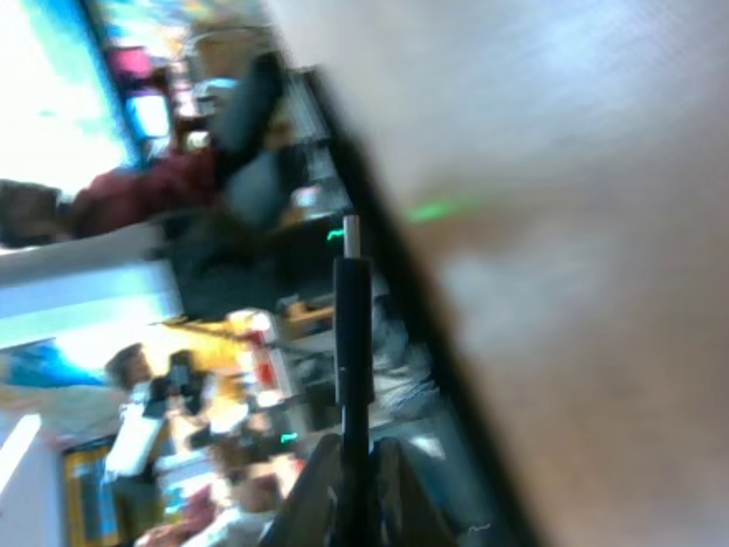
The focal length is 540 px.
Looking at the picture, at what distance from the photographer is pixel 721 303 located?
0.154 meters

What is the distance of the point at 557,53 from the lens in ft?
0.631

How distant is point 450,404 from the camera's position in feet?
1.158

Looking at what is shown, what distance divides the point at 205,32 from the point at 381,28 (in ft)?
7.175

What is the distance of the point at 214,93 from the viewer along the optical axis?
81.67 inches

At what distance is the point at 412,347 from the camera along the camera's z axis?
378 millimetres

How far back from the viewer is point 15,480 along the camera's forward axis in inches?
139.39

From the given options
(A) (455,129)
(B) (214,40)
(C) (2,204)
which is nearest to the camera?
(A) (455,129)

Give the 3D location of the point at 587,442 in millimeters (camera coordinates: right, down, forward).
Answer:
(98, 74, 236)

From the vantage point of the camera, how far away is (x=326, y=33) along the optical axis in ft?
1.481

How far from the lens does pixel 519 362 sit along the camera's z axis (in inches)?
10.90

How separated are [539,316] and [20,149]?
3022 mm

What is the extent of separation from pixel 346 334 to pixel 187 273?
11.82 inches

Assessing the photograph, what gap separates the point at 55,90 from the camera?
99.00 inches

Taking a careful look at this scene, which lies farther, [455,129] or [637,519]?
[455,129]

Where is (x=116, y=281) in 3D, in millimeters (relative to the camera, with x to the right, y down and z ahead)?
(-168, 6, 364)

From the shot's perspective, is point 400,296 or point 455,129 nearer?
point 455,129

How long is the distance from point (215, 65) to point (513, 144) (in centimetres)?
214.5

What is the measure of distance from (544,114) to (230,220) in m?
0.248

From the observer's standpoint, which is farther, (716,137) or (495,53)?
(495,53)

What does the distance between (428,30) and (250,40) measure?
2.159m

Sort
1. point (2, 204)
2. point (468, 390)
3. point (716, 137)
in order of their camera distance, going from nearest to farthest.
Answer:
point (716, 137) < point (468, 390) < point (2, 204)

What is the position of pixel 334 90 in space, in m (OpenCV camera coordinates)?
(-0.026, -0.162, 0.471)
